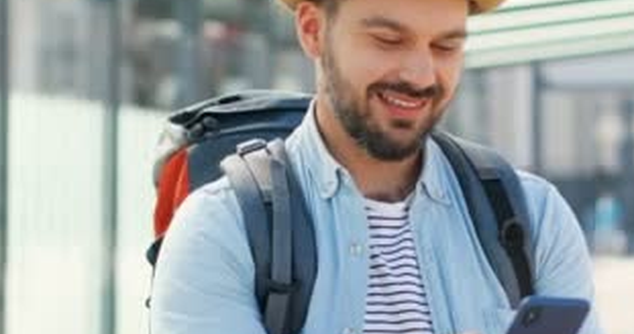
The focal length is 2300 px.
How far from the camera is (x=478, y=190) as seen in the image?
9.41ft

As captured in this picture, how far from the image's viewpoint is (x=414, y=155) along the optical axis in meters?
2.81

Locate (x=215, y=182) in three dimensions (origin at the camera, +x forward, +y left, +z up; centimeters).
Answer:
(283, 12, -2)

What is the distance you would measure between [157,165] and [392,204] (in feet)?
2.11

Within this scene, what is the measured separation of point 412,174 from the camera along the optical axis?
2857mm

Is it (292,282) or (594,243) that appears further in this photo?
(594,243)

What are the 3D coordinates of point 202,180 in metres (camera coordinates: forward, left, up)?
(3.12, 0.15, -0.02)

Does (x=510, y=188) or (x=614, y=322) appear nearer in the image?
(x=510, y=188)

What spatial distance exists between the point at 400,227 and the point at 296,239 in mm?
144

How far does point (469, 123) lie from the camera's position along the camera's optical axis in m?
13.9

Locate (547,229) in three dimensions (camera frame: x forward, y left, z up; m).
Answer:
(2.90, -0.29, -0.08)

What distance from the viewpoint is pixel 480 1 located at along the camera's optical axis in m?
2.77

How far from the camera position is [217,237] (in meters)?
2.66

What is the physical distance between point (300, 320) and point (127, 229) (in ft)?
17.0

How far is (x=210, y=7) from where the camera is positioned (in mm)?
8428

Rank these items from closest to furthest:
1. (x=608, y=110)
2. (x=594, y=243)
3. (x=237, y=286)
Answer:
(x=237, y=286)
(x=594, y=243)
(x=608, y=110)

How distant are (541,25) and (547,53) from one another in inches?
29.2

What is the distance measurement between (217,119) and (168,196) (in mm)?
141

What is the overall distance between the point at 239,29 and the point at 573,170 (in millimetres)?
47588

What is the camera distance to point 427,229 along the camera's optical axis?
2784 millimetres

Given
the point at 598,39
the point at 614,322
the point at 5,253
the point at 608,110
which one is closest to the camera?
the point at 5,253

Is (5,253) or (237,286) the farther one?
(5,253)

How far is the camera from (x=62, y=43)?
25.5 ft
